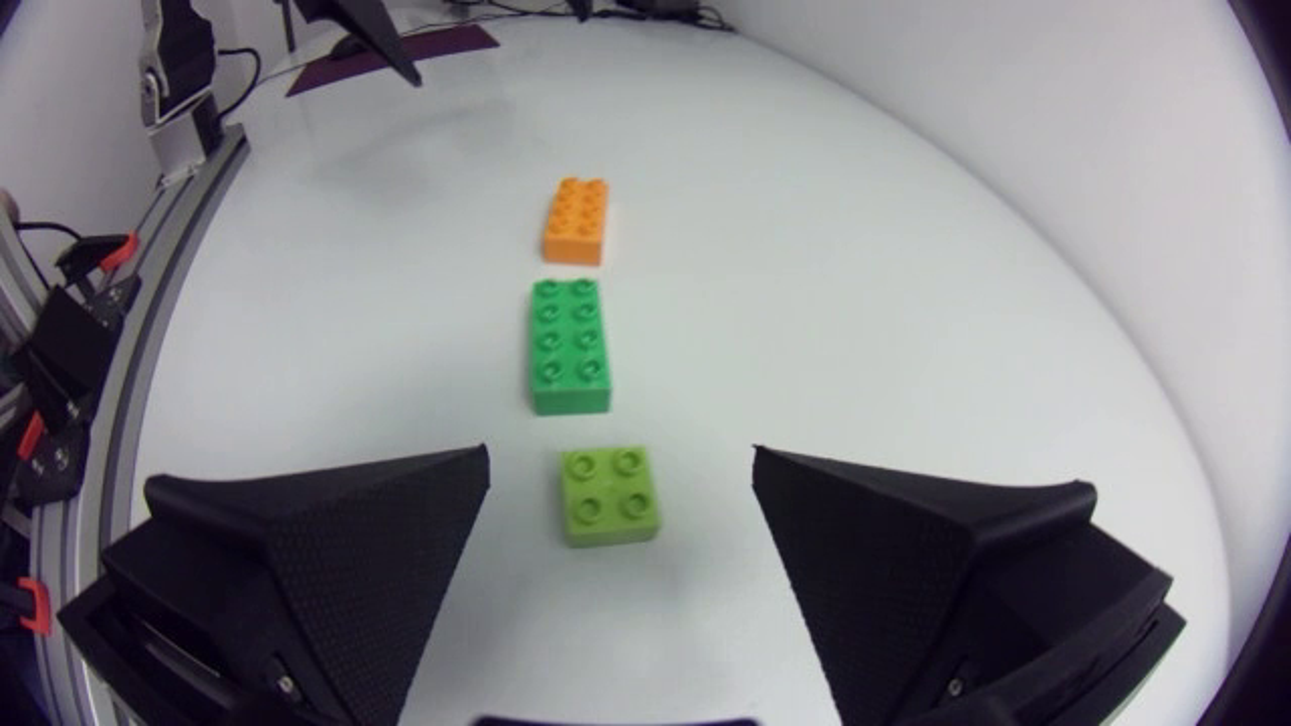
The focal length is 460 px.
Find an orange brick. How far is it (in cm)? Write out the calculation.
Location: (573, 220)
Opposite edges: (547, 217), (604, 224)
Size in pixels = sqrt((604 - 547)^2 + (224 - 217)^2) = 57 px
Actual size ≈ 3.2 cm
Depth = focal length * actual size / size in pixels = 460 * 3.2 / 57 = 25.8 cm
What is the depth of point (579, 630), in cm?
13.4
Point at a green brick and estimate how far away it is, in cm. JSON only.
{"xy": [565, 345], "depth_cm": 19.2}
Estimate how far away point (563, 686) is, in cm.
11.9
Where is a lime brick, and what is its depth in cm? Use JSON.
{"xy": [612, 495], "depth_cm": 15.2}
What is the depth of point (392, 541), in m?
0.06
